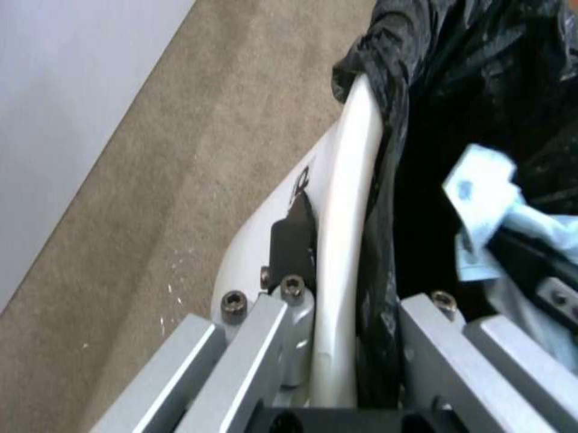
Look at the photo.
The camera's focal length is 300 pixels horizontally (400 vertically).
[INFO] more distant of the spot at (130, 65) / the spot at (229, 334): the spot at (130, 65)
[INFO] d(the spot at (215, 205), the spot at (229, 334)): 52 centimetres
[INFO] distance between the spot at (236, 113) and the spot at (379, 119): 63 centimetres
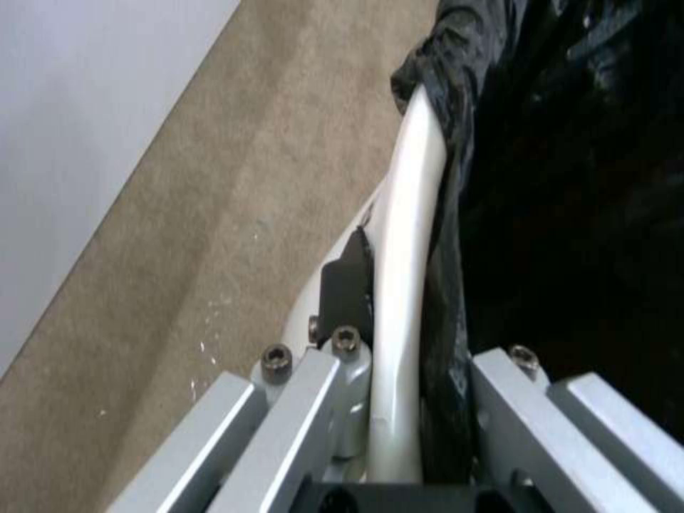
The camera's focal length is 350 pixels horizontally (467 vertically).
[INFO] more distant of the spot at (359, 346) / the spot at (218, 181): the spot at (218, 181)
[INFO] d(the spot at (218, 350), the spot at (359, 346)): 47 centimetres
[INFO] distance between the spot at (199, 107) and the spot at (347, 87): 35 centimetres
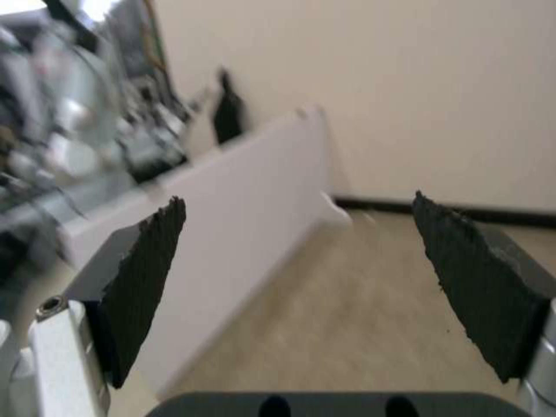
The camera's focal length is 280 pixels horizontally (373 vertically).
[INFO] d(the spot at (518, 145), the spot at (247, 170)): 90 centimetres
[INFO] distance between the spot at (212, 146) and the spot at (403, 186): 127 centimetres
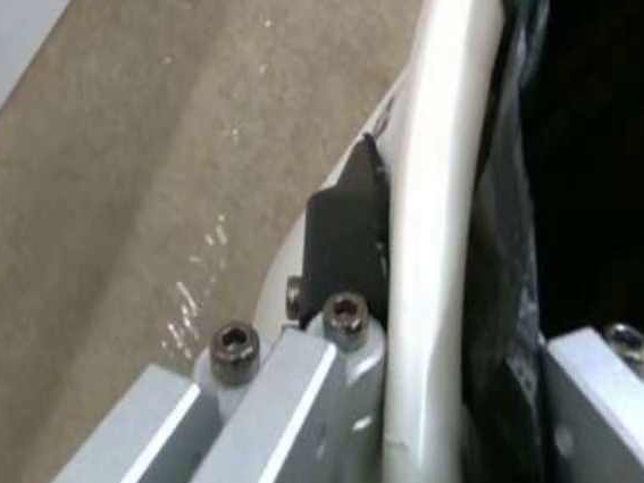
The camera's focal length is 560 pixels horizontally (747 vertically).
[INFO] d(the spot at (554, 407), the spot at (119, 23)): 60 centimetres
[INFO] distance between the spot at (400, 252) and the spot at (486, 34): 4 centimetres
